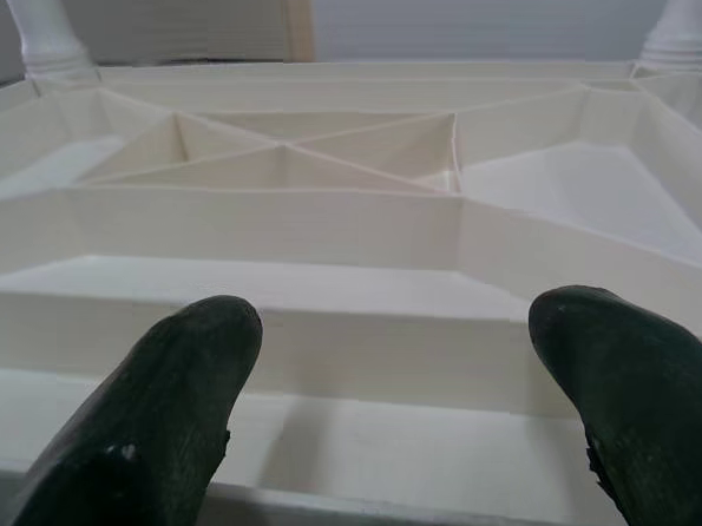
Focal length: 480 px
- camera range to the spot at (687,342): 6.8 cm.
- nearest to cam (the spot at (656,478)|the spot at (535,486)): The spot at (656,478).
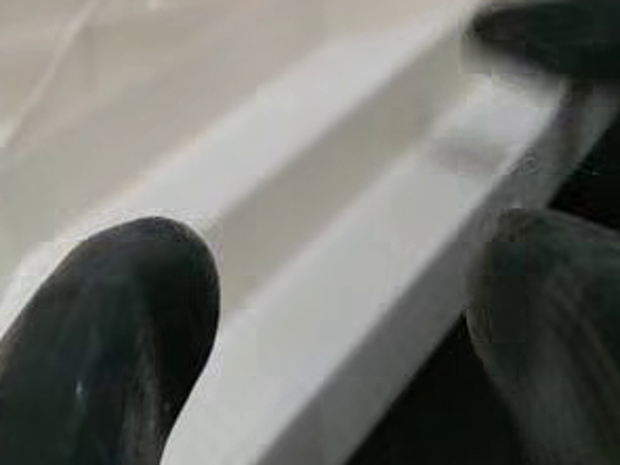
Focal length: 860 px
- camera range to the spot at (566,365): 7.5 cm.
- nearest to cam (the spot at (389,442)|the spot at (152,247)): The spot at (152,247).
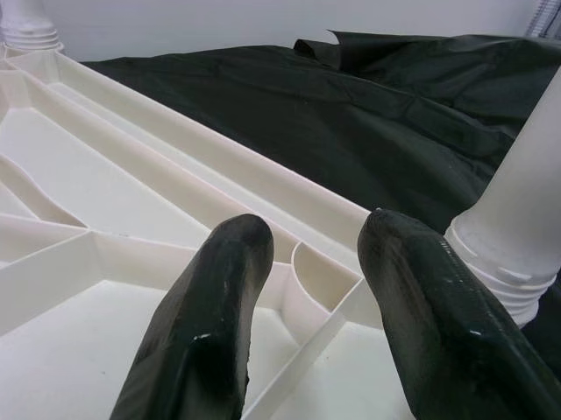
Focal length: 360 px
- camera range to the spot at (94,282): 16.9 cm.
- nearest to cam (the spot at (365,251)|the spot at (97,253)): The spot at (365,251).
